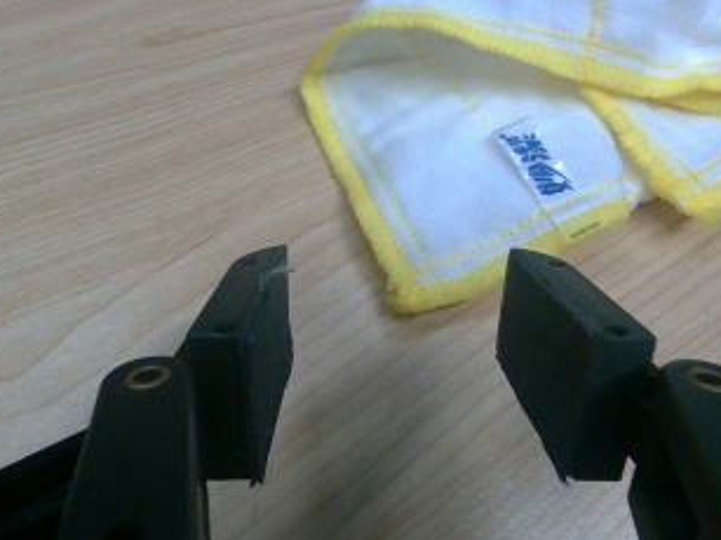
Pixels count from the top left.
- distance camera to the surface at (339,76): 0.176 meters.
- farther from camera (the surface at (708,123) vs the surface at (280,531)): The surface at (708,123).
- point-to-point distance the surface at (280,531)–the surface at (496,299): 0.080 meters.
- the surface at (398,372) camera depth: 0.128 meters.
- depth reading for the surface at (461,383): 0.127 meters.
